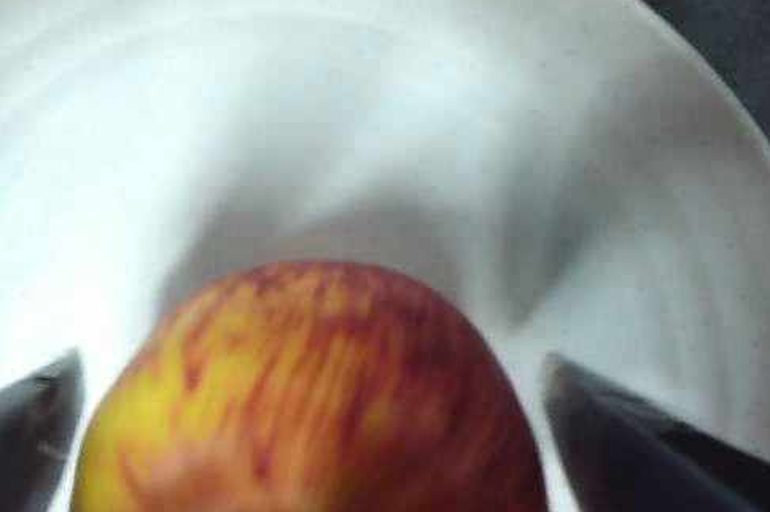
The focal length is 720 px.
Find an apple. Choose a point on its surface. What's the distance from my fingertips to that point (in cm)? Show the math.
Where the fingertips would meet: pixel (316, 373), depth: about 13.4 cm
Apple: pixel (312, 442), depth: about 8.3 cm
Forward = object depth - fingertip depth = 8.3 - 13.4 = -5.1 cm
Right of the fingertips: about 0.0 cm
Down from the fingertips: about -0.2 cm
Straight-line distance = sqrt(forward^2 + right^2 + down^2) = sqrt((-5.1)^2 + 0.0^2 + (-0.2)^2) = 5.1 cm
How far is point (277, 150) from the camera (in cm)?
14.2
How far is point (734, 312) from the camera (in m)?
0.126
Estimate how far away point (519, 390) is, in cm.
14.4
